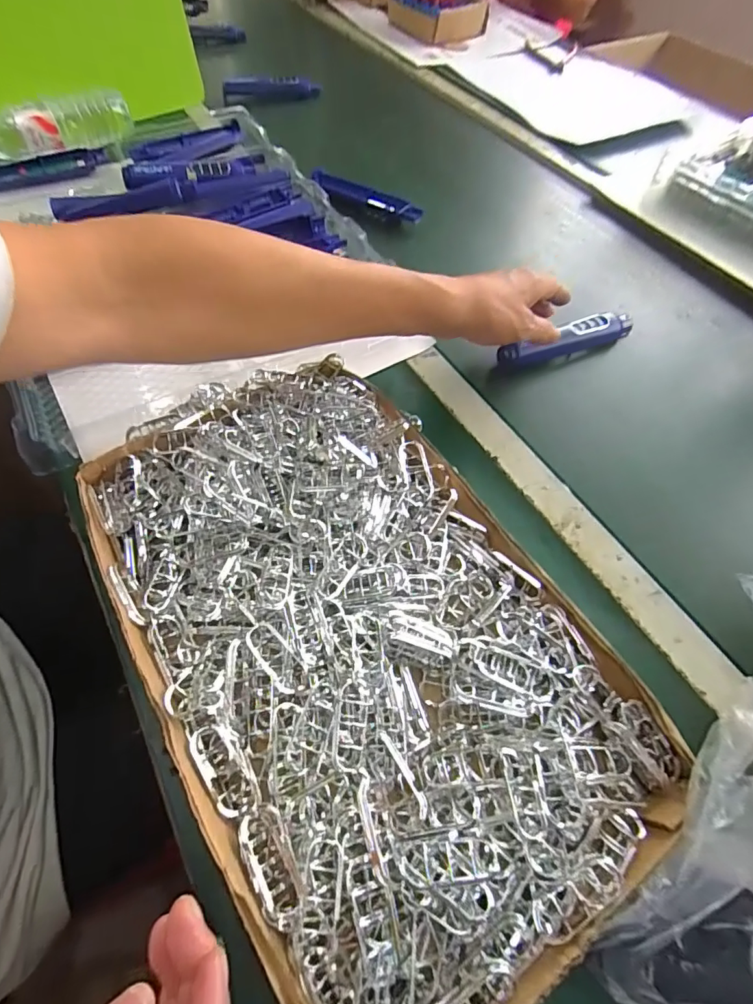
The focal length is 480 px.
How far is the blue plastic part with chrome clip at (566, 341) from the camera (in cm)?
53.5
